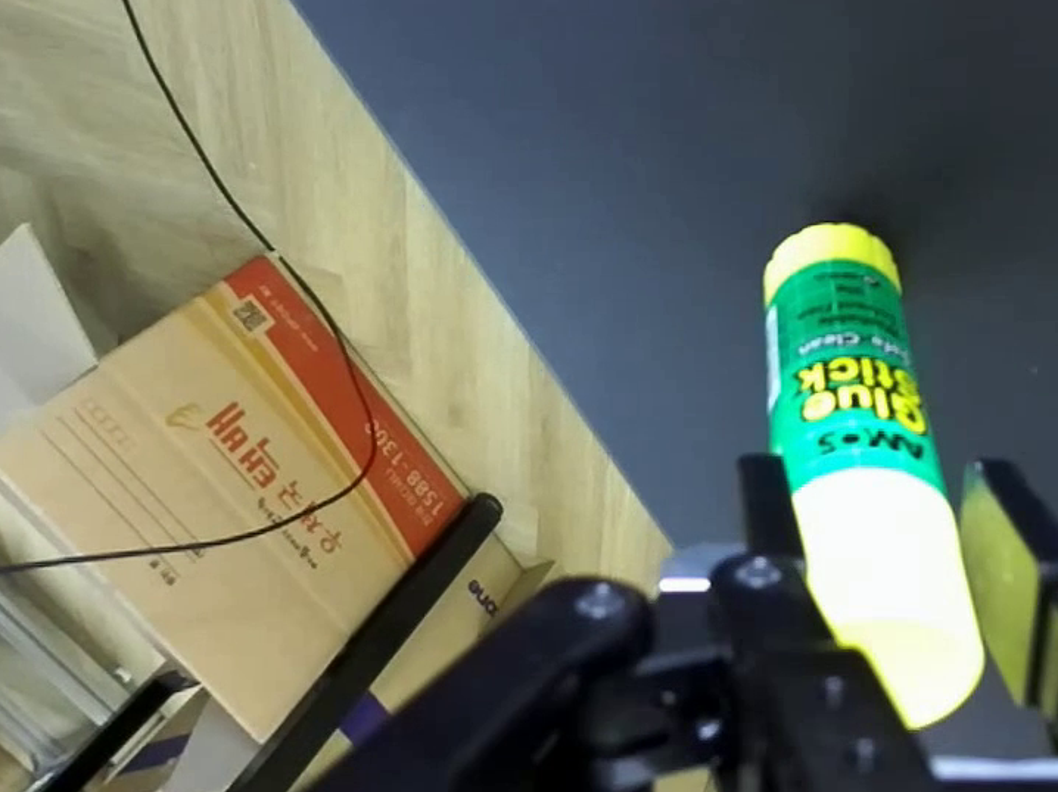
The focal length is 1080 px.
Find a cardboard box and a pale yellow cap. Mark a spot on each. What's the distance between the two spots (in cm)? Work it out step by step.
Cardboard box: pixel (208, 432), depth ≈ 117.9 cm
Pale yellow cap: pixel (824, 240), depth ≈ 23.4 cm
Difference in the image plane ≈ 55.6 cm
Depth difference = 117.9 − 23.4 = 94.5 cm
Distance = √(difference in the image plane² + depth difference²) = √(55.6² + 94.5²) = 109.6 cm
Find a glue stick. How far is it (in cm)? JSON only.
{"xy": [850, 429], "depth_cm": 17.9}
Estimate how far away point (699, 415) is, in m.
0.292
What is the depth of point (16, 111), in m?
1.347
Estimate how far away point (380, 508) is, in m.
1.325
